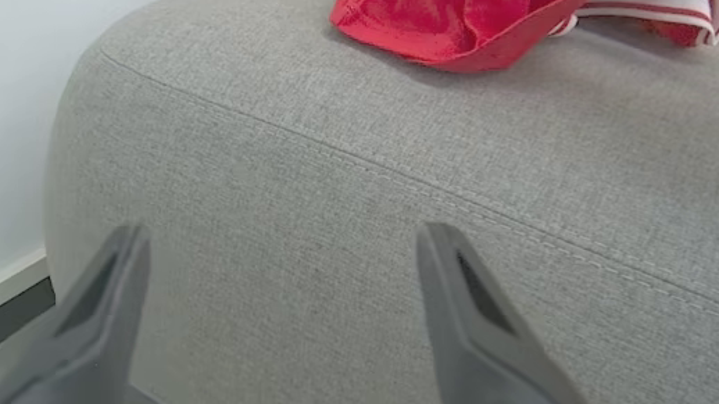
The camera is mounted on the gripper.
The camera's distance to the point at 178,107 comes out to 14.1 in.
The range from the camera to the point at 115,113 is 14.6 in.
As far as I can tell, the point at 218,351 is 14.7 in from the camera.
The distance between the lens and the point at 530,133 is 13.0 in.
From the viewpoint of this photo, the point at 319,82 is 13.9 in away.
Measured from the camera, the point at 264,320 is 13.8 in away.
